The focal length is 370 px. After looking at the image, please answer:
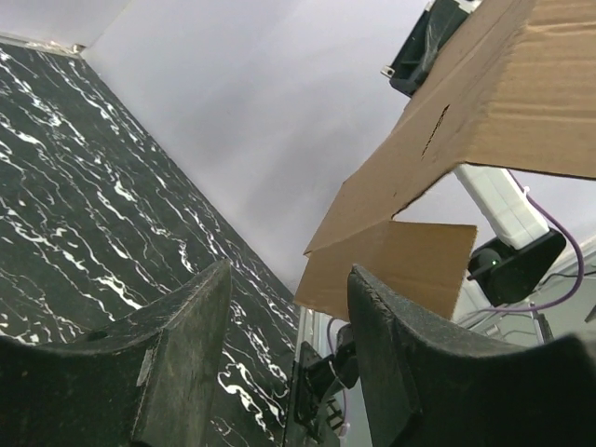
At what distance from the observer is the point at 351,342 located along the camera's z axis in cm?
59.0

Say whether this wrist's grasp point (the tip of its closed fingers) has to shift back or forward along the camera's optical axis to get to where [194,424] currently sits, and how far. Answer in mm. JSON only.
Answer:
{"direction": "back", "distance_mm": 51}

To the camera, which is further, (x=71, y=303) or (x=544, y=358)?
(x=71, y=303)

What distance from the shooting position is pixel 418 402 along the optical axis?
6.7 centimetres

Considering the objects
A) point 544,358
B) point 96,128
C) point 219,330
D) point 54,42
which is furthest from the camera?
point 54,42

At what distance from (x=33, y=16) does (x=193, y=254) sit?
1.596 feet

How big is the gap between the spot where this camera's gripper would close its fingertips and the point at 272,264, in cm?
72.2

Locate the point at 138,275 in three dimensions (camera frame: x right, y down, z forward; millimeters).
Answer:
(-201, 65, 478)

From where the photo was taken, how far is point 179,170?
0.783 metres

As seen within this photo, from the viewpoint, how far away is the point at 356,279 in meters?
0.131

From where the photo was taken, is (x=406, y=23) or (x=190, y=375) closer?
(x=190, y=375)

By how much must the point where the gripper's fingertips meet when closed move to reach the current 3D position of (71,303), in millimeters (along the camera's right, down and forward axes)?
(-224, 60, 222)

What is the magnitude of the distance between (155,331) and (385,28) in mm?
798

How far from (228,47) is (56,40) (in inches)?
13.02

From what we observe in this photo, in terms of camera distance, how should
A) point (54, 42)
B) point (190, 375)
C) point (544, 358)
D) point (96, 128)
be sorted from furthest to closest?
point (54, 42)
point (96, 128)
point (190, 375)
point (544, 358)

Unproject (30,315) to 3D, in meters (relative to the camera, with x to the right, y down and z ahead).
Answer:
(-0.238, 0.081, 0.328)

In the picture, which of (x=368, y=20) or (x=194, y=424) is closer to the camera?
(x=194, y=424)

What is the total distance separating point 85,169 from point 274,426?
0.456 meters

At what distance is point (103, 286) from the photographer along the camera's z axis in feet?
1.373

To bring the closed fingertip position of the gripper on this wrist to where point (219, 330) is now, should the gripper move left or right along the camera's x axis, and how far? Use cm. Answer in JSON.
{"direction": "left", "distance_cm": 2.4}

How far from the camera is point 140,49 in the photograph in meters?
0.778

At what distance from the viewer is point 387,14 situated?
2.348 ft

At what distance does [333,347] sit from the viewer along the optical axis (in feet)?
2.780

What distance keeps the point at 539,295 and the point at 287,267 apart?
1.888 ft

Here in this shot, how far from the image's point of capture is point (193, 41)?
2.515 ft

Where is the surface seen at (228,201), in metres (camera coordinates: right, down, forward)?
(-0.143, -0.056, 0.835)

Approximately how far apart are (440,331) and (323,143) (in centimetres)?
75.1
